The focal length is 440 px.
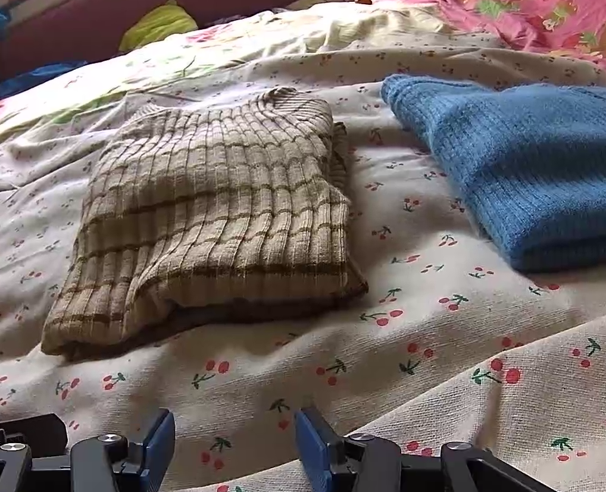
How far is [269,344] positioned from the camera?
19.4cm

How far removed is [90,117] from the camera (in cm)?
60.0

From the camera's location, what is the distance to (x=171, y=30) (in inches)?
68.29

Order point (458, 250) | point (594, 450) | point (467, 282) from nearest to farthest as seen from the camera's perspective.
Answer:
point (594, 450)
point (467, 282)
point (458, 250)

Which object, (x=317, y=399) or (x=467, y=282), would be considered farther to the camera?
(x=467, y=282)

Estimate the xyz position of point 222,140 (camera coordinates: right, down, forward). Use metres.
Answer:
(-0.054, -0.076, 0.304)

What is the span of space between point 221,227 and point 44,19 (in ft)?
7.567

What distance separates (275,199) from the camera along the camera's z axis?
25.6 centimetres

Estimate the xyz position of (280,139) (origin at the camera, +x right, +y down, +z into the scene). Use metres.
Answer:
(-0.014, -0.074, 0.302)

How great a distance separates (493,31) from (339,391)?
66.4cm

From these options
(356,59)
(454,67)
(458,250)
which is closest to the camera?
(458,250)

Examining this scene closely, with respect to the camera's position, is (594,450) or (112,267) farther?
(112,267)

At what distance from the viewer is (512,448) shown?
0.119 metres

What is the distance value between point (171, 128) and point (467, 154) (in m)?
0.248

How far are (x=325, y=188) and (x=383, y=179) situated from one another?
80mm

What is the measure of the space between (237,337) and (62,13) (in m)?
2.320

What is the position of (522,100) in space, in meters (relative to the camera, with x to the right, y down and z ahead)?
(0.159, -0.108, 0.279)

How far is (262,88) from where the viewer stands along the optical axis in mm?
544

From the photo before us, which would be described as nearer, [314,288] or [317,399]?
[317,399]

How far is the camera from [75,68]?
1785 millimetres

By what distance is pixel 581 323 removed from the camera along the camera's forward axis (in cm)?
15.8

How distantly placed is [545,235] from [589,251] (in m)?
0.032

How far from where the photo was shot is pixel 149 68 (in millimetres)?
823
